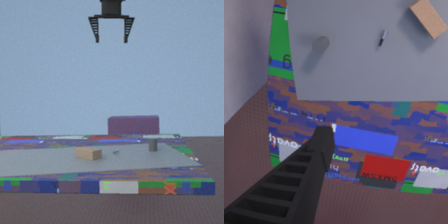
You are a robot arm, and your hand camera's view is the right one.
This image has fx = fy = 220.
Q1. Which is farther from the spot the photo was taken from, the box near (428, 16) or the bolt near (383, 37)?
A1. The bolt.

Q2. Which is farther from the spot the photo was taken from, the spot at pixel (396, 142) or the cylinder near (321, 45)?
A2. The spot at pixel (396, 142).

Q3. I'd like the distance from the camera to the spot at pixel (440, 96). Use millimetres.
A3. 409 mm.

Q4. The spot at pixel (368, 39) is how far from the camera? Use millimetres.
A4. 379 mm.

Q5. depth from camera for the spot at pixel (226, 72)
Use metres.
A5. 0.654 m.

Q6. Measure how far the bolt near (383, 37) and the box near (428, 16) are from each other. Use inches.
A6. 3.4 in.

